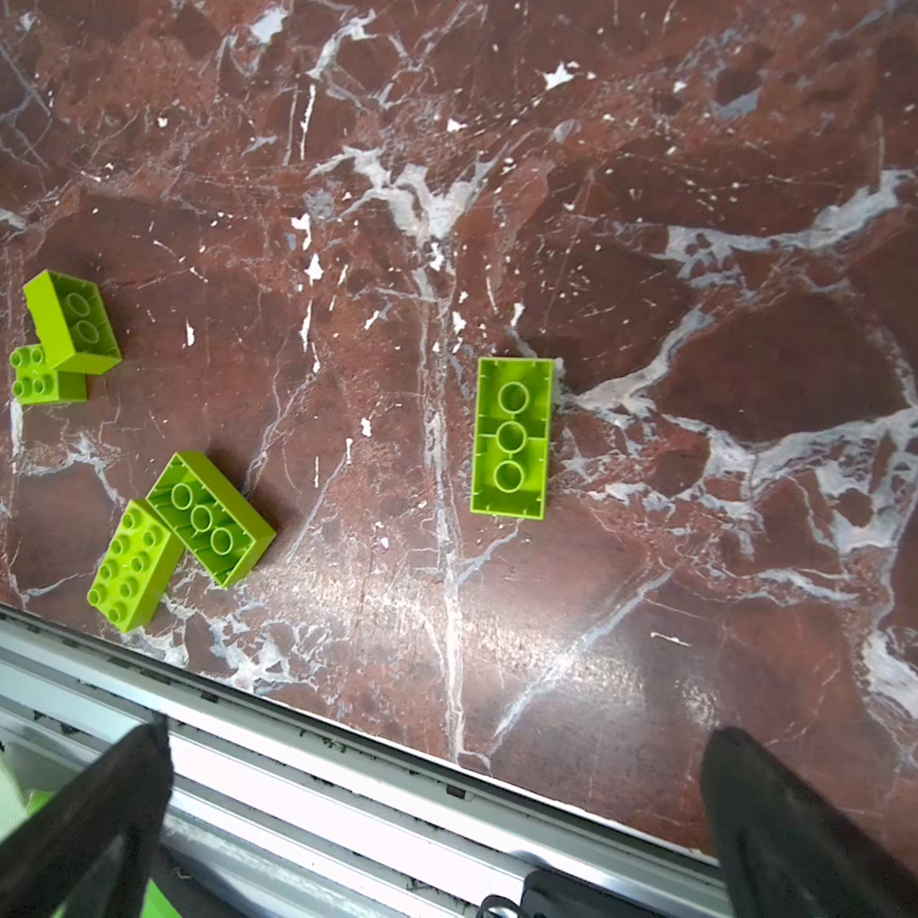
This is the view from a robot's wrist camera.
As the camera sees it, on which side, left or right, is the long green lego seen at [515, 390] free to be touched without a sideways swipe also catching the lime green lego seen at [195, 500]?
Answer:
Right.
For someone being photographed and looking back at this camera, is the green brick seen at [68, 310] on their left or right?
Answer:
Right.
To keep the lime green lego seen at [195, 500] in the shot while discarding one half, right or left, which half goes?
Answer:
Right.
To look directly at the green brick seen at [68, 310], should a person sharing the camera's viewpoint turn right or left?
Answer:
Left.
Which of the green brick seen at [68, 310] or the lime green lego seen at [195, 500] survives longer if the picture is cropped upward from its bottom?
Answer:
The green brick.
